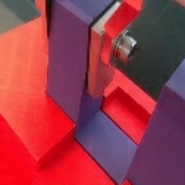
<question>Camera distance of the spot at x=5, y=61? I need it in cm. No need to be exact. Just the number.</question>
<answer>17</answer>
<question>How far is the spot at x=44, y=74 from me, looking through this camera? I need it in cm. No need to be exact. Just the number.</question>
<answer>17</answer>
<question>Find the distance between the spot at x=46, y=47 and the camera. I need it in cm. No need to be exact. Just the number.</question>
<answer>15</answer>
